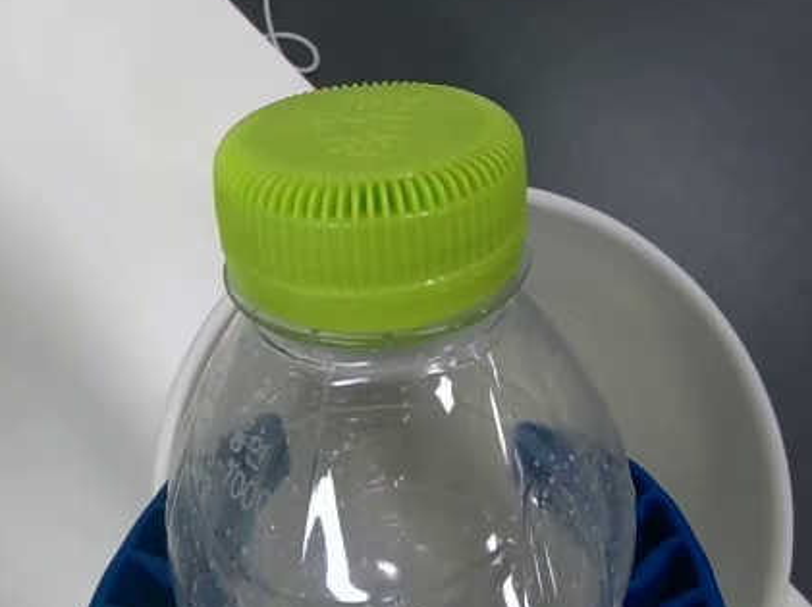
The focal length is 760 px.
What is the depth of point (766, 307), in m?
1.161
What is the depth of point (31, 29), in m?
0.568
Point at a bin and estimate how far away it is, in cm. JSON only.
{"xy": [724, 395], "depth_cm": 26.1}
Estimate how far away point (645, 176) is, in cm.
122.9
